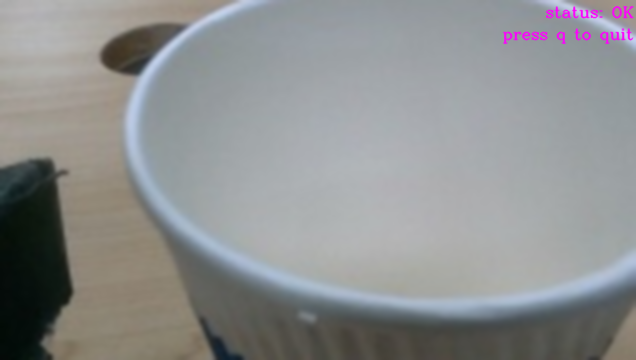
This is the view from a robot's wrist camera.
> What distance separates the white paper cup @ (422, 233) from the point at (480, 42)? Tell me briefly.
About 4.0 cm apart.
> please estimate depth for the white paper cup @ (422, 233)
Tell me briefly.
I'd estimate 13.0 cm.
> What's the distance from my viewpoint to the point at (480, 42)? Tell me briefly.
About 11.6 cm from the camera.
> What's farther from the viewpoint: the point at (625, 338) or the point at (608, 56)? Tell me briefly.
The point at (625, 338) is further away.
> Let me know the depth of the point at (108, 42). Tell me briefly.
29.6 cm, roughly.
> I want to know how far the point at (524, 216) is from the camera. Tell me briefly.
It's roughly 10.9 cm from the lens.
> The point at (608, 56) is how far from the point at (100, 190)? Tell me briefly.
16.8 cm
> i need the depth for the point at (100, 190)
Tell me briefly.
Approximately 21.4 cm.
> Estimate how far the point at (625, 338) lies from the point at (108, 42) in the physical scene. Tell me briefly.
Approximately 24.6 cm.
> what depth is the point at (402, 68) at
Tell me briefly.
It's roughly 12.3 cm from the lens.
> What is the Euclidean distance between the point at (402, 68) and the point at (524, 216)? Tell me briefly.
Straight line: 3.7 cm.
